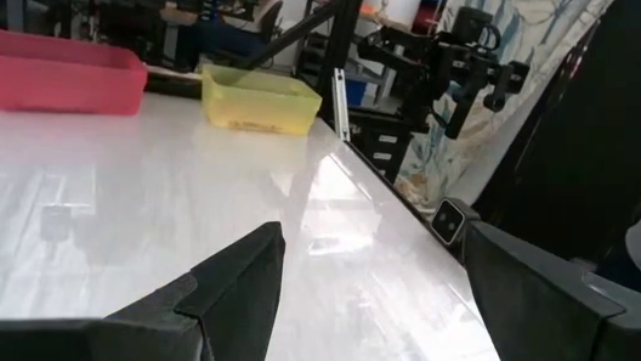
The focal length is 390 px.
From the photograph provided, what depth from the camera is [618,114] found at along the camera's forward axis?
161.3 cm

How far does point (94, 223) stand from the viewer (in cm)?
34.3

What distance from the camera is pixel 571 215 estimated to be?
178.5cm

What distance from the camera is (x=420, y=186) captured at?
108.86 inches

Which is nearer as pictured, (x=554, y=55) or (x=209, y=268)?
(x=209, y=268)

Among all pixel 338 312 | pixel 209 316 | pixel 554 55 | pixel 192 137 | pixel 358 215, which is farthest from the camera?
pixel 554 55

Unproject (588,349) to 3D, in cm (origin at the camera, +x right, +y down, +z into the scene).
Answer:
(4.2, 2.6, 5.9)

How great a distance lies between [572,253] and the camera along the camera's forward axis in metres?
1.766

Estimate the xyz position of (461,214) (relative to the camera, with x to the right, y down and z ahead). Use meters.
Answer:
(0.164, 0.039, 0.447)

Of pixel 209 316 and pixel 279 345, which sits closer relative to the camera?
pixel 209 316

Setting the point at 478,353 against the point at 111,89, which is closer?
the point at 478,353

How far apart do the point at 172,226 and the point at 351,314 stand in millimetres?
179

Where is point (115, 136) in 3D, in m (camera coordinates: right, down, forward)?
(-0.252, -0.054, 0.494)

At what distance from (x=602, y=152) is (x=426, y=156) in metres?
1.204

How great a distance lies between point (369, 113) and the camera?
2.846 ft

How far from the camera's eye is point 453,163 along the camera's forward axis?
2461 mm

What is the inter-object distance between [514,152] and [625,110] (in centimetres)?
55.5

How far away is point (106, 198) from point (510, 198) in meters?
2.120

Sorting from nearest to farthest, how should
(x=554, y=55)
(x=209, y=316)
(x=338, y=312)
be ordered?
(x=209, y=316) → (x=338, y=312) → (x=554, y=55)

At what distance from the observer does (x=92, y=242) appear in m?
0.322

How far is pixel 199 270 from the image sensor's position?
0.256 ft

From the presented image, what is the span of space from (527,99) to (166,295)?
7.070 feet

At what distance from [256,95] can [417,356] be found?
1.455ft
